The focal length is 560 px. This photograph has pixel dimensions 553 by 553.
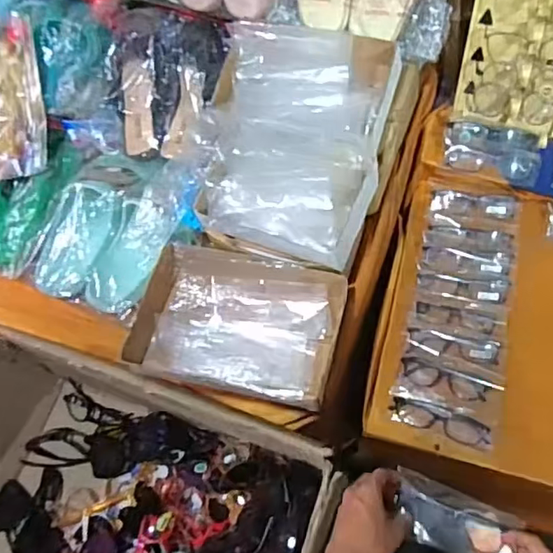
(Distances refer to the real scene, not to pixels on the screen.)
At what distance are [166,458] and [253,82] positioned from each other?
559 mm

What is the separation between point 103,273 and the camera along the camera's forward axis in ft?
2.57

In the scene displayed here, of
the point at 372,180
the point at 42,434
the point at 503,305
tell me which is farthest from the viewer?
the point at 42,434

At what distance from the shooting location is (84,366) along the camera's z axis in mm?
749

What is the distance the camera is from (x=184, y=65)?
32.75 inches

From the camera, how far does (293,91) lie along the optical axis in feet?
2.31

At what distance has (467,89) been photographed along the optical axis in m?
0.78

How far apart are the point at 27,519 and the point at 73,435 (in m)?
0.12

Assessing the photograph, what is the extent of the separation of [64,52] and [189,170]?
12.20 inches

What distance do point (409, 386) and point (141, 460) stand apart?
1.380 feet

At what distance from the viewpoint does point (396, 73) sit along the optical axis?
2.396 feet

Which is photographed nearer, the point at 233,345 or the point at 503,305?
the point at 233,345

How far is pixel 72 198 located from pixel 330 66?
0.39 m

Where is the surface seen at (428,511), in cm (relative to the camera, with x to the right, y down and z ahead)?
(17.6, 26.2, 62.8)

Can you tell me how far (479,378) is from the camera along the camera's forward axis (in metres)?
0.75

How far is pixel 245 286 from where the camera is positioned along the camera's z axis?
29.39 inches

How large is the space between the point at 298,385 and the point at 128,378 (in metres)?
0.21

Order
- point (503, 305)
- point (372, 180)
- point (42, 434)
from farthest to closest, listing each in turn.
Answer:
point (42, 434) > point (503, 305) > point (372, 180)

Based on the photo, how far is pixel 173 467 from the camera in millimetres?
874

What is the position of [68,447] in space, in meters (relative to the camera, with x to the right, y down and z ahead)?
(-0.308, 0.257, 0.935)

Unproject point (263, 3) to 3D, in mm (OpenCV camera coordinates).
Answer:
(-14, -400, 802)

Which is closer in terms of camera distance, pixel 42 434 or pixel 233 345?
pixel 233 345
